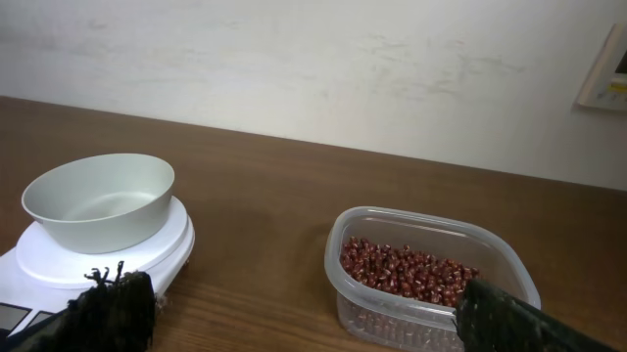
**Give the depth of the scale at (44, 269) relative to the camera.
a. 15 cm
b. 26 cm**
b

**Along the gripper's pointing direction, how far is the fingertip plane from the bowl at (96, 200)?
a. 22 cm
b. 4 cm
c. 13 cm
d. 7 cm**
a

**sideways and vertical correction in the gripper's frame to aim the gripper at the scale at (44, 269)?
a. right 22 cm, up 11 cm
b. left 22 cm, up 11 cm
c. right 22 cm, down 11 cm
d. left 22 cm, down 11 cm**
d

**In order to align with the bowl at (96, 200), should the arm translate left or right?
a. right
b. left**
b

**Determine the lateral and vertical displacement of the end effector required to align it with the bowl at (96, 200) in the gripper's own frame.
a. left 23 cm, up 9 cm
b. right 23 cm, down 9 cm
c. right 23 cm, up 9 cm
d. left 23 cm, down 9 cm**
d

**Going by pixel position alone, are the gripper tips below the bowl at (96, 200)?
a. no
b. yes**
b

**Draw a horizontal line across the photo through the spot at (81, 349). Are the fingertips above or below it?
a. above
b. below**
a

